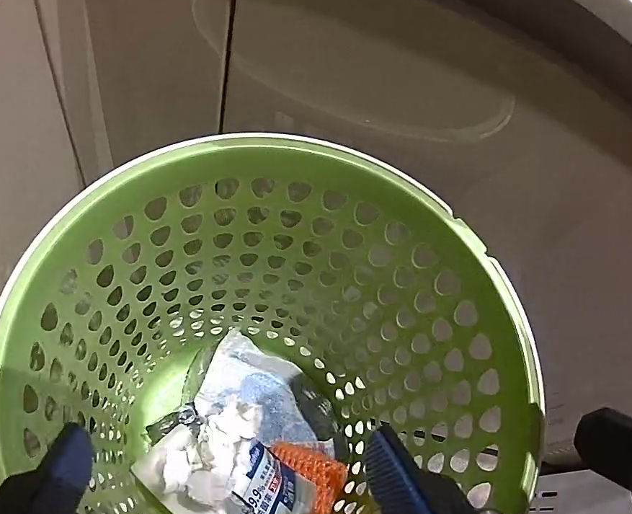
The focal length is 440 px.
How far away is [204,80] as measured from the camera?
0.750 feet

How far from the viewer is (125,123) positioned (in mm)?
261

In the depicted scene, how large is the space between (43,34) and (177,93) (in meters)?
0.09

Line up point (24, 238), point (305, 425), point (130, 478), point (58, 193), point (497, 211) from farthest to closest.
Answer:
1. point (305, 425)
2. point (130, 478)
3. point (497, 211)
4. point (58, 193)
5. point (24, 238)

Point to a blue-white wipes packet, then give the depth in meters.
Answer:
(272, 493), 0.317 meters

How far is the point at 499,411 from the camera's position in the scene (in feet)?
0.72

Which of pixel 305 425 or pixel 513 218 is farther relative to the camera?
pixel 305 425

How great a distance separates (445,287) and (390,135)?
9.2cm

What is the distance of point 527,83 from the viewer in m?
0.19

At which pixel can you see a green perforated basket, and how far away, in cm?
(451, 300), 25.6 cm

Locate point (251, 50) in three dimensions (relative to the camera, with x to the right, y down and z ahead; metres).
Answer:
(-0.028, -0.106, 0.209)

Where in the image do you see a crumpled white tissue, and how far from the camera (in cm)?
(214, 453), 34.3 cm

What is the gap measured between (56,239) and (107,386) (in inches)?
6.01

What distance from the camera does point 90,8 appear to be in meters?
0.19

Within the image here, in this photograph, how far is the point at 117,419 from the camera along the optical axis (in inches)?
12.50

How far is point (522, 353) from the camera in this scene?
0.21 m

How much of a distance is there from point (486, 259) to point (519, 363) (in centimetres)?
5.8

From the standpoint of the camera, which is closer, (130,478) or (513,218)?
(513,218)

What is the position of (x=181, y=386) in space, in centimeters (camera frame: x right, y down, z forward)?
(-13.0, 12.6, 40.8)

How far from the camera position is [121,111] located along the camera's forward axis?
25.2cm
